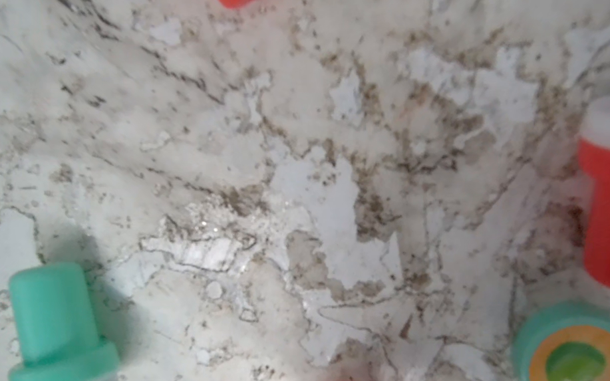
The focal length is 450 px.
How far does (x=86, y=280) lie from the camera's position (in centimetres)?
13.0

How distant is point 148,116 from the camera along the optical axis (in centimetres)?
11.9

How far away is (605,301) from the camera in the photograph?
10.3 centimetres

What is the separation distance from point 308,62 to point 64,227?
81 millimetres

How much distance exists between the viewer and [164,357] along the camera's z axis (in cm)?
12.9

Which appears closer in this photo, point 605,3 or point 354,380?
point 605,3

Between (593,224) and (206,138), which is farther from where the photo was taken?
(206,138)

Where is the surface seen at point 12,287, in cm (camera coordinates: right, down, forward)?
(-7.5, 2.4, 11.6)

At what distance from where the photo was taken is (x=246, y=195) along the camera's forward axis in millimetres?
117

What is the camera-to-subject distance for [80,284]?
0.122 m

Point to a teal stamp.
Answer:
(57, 340)

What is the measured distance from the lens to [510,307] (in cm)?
10.8

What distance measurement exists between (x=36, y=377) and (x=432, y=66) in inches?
4.64

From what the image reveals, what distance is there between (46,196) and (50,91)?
1.05 inches

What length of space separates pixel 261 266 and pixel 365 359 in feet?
0.121

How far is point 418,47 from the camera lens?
10.4 cm

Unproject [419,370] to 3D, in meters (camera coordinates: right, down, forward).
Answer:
(0.031, 0.045, 0.115)

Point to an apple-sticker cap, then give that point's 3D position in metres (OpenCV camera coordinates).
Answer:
(577, 366), at (0.064, 0.039, 0.099)

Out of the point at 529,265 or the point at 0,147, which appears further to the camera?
the point at 0,147
